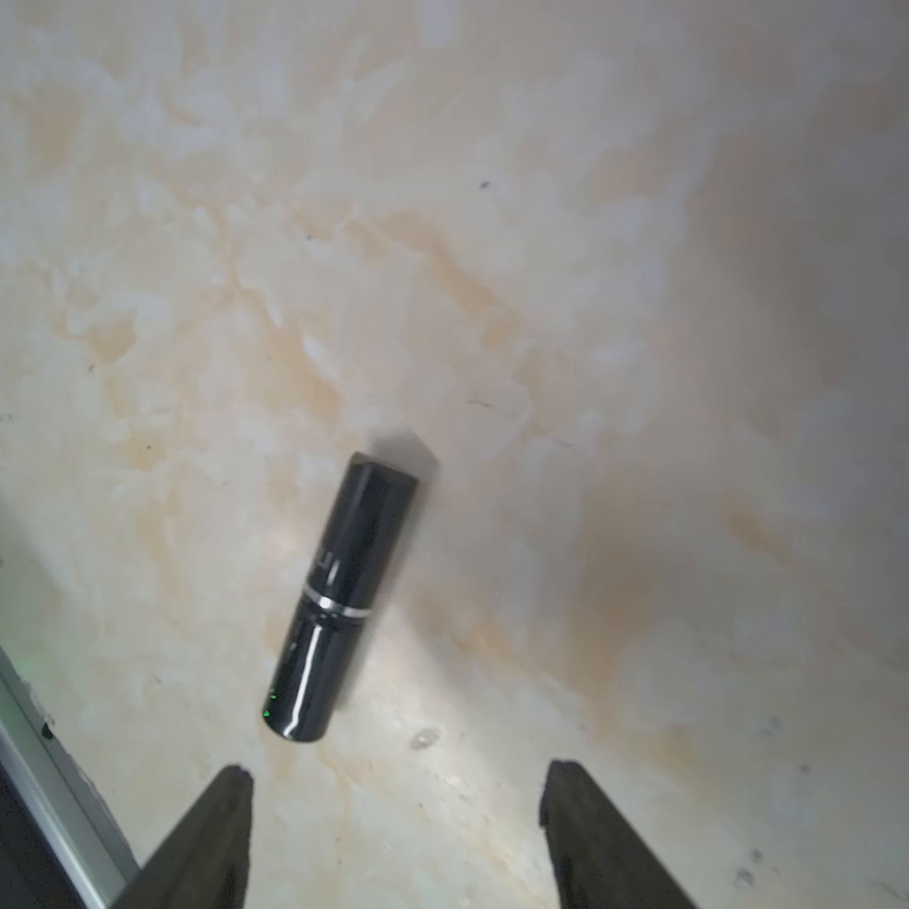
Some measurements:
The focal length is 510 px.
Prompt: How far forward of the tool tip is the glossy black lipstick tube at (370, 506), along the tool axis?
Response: 5.6 centimeters

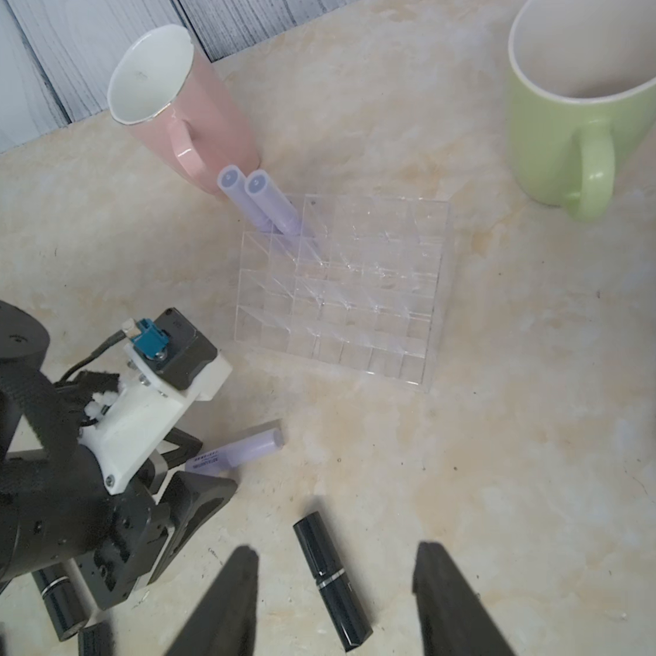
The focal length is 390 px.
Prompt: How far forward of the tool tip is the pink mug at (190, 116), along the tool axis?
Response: 26.3 centimeters

